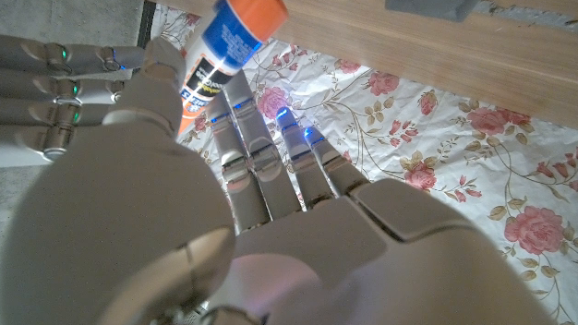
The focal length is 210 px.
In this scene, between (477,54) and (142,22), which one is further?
(142,22)

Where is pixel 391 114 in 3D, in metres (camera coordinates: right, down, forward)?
(0.225, -0.097, 0.462)

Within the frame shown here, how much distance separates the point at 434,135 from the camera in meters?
0.438

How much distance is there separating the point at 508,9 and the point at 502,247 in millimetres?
394

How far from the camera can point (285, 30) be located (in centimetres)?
45.2

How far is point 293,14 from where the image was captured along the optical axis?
14.36 inches

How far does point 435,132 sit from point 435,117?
0.028 metres

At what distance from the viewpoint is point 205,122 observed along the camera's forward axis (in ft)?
2.083

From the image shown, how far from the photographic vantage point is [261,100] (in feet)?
1.848

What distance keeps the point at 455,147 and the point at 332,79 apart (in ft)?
0.943

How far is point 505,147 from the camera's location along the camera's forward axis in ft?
1.326

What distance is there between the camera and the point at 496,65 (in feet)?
0.941

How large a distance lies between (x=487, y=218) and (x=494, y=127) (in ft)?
0.525

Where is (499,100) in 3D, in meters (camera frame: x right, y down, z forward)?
(0.374, -0.101, 0.381)

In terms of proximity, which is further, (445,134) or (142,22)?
(142,22)

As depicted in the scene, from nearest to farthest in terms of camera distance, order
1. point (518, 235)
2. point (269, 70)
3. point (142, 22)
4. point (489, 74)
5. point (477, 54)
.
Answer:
point (477, 54) → point (489, 74) → point (518, 235) → point (269, 70) → point (142, 22)

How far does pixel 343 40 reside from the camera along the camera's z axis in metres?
0.391

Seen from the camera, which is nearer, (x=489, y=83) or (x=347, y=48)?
(x=489, y=83)

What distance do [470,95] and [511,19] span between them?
24.3cm

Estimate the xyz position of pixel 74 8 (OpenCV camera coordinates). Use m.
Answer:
(-0.592, -0.389, 0.559)

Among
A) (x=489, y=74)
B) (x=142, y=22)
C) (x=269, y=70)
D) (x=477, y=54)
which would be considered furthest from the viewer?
(x=142, y=22)

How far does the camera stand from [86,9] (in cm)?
58.1

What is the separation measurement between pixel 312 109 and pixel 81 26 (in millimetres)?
698
